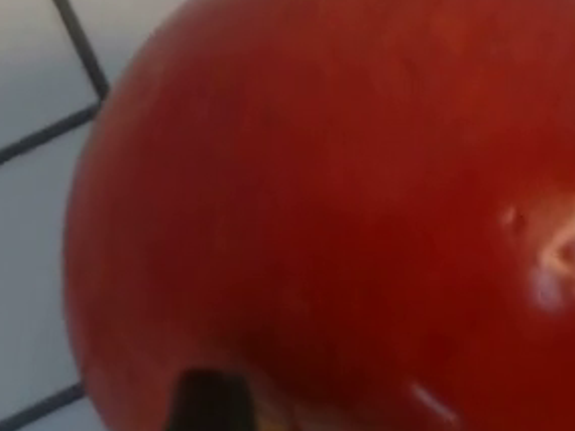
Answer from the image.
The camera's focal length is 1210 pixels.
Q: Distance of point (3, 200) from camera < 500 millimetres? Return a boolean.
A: true
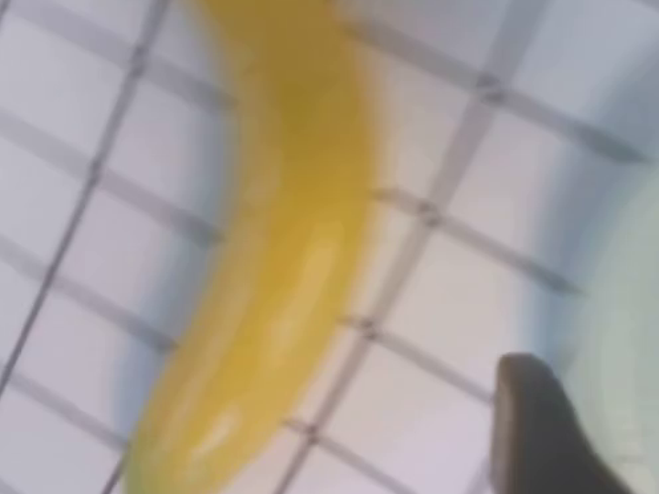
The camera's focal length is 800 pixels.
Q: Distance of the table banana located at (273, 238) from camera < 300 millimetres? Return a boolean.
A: true
